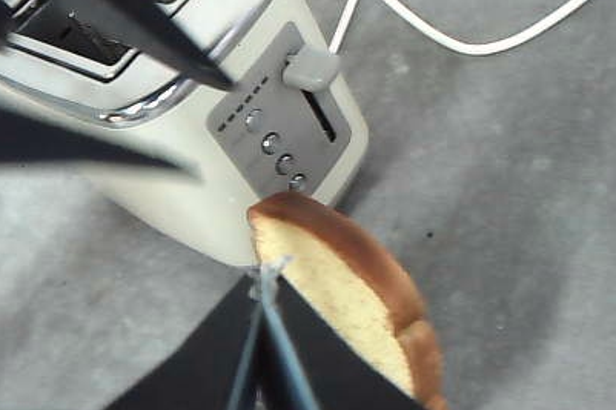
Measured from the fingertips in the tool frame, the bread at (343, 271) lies 1.2 inches to the right, 3.4 inches down and 6.0 inches forward.
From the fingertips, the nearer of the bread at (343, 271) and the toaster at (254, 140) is the bread.
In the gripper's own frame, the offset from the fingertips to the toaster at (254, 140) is 0.4 inches to the left, 2.6 inches down and 10.3 inches forward.
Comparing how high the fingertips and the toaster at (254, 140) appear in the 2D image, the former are lower.
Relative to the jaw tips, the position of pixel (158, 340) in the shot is lower.
